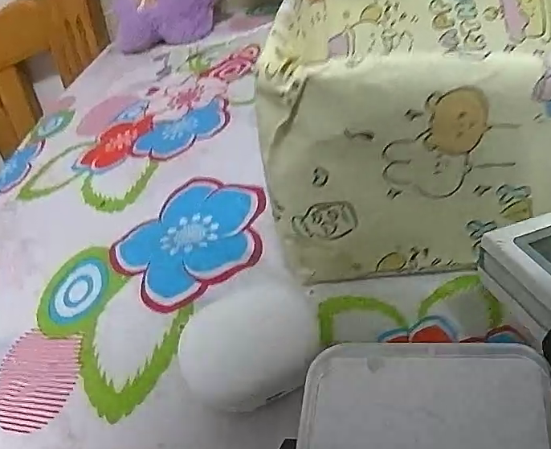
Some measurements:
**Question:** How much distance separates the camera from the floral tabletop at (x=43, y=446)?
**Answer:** About 17.8 cm from the camera.

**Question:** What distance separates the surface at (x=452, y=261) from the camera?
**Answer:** The camera is 19.1 cm from the surface at (x=452, y=261).

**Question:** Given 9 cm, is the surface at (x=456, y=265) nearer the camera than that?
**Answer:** No.

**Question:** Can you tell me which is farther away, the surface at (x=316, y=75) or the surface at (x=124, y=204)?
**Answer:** It would be the surface at (x=124, y=204).

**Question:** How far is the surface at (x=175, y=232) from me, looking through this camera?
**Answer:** Maybe 26.0 cm.

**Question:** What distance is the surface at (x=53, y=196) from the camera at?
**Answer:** 32.3 cm.

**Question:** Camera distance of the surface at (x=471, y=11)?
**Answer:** The surface at (x=471, y=11) sits about 25.4 cm away.

